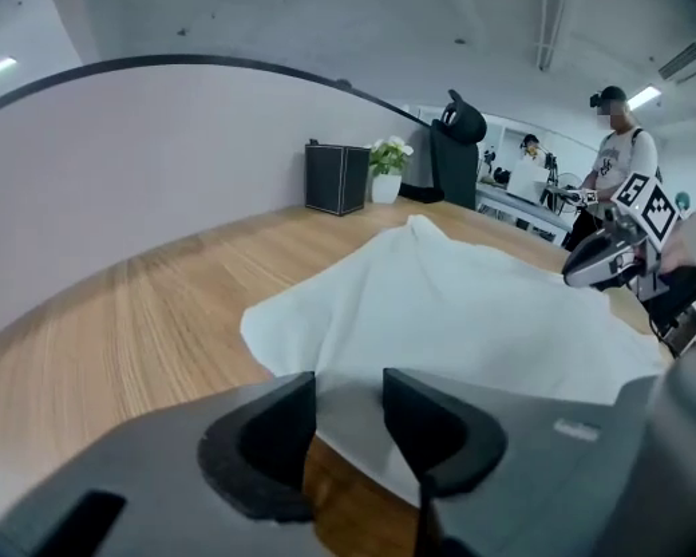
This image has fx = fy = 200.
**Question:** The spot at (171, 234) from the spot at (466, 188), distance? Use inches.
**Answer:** Close to 40.1 in.

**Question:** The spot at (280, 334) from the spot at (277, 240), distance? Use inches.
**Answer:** Close to 6.4 in.

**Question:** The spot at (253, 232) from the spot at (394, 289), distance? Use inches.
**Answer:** Close to 8.5 in.

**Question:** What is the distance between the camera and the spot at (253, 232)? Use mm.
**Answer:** Close to 270 mm.

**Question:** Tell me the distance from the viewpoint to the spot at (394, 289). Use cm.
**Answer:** About 16.7 cm from the camera.

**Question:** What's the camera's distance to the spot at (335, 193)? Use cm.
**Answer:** Roughly 34.4 cm from the viewpoint.

